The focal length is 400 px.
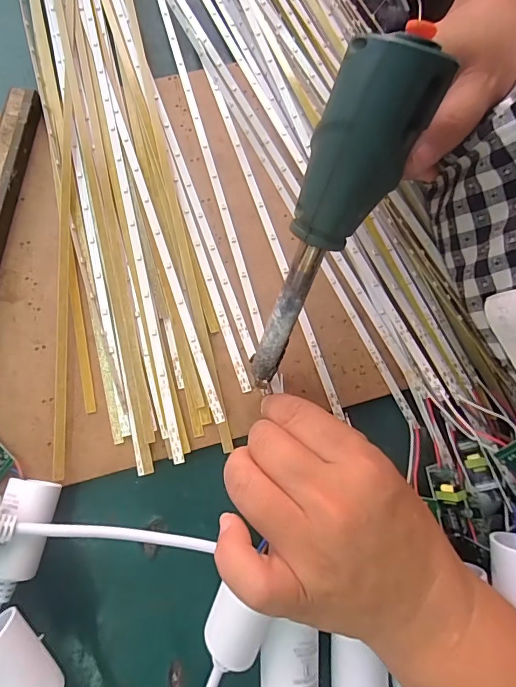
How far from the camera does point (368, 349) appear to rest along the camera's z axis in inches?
10.62

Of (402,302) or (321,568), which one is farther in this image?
(402,302)

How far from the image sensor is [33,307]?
9.77 inches

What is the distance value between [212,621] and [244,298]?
0.569ft

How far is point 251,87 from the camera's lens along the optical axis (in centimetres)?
27.2

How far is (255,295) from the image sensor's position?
26.3cm

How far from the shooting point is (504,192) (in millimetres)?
202

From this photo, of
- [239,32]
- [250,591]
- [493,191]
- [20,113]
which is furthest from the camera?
[239,32]

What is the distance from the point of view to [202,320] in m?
0.26

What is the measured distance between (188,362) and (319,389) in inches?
3.30

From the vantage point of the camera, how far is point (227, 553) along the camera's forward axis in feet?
0.59

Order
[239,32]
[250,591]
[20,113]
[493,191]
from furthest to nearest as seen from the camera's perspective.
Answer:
[239,32] > [20,113] > [493,191] > [250,591]

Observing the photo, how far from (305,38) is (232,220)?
0.510ft

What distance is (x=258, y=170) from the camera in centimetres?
26.9

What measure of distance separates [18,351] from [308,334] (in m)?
0.19

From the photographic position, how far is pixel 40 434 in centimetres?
24.5

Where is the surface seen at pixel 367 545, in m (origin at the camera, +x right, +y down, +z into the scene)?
(0.043, 0.078, 0.189)

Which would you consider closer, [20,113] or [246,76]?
[20,113]

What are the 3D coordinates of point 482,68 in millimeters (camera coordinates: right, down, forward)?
(109, -136, 182)

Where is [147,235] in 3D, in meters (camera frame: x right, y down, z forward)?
(-0.076, -0.075, 0.253)

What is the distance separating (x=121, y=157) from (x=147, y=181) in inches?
0.97

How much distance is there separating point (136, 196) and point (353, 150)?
0.16 metres

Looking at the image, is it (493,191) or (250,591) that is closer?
(250,591)
